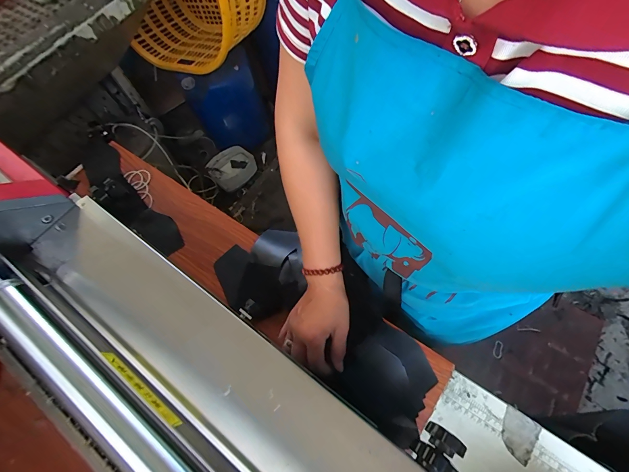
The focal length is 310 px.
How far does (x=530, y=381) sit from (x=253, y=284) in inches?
44.80

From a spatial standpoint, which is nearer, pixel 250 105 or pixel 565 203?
pixel 565 203

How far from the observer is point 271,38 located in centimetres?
136.1

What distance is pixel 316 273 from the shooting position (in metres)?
0.423

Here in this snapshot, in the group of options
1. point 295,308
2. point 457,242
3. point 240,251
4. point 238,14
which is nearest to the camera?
point 457,242

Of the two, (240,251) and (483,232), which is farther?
(240,251)

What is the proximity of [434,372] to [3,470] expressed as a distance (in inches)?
25.99

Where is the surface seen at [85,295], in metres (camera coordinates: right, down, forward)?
(-0.292, 0.076, 0.401)

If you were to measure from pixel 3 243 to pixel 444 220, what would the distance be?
0.476m

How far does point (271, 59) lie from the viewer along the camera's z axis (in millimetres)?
1445

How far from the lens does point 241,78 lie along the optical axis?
4.138 ft

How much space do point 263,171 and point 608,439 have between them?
1367 mm

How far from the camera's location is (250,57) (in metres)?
1.256

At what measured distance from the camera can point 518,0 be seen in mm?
132

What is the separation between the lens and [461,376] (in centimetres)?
48.2

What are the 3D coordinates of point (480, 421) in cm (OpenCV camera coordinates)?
(24.2, 27.0, 45.9)

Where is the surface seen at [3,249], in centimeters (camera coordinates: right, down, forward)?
(-36.5, 1.6, 37.0)

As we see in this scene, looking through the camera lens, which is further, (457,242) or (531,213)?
(457,242)

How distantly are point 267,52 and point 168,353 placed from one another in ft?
4.399

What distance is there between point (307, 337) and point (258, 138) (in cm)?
139.4

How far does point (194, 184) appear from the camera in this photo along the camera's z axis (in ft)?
4.457

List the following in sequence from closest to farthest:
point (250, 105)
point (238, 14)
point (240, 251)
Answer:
point (240, 251) → point (238, 14) → point (250, 105)

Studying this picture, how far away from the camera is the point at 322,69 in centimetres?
24.3
